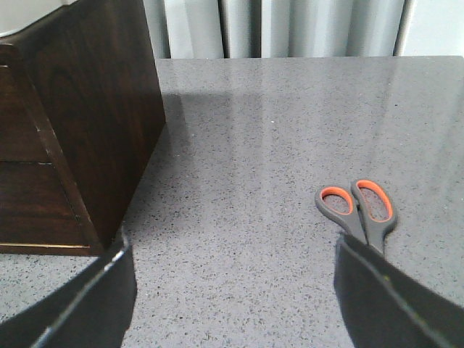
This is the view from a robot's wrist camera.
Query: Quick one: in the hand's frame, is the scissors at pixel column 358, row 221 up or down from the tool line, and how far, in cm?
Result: 10 centimetres down
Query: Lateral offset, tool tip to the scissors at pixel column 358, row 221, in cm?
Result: 12 centimetres right
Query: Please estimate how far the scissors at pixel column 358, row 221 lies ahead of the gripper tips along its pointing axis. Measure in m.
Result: 0.21 metres
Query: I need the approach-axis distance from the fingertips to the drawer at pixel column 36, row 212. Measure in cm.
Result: 18 centimetres
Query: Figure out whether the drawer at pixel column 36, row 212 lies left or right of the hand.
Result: left
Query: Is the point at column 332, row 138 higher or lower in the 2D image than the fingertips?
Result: higher
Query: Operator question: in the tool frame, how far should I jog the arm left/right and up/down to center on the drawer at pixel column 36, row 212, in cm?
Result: 17 centimetres left; 7 centimetres down
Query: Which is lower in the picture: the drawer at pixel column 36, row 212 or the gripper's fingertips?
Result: the gripper's fingertips
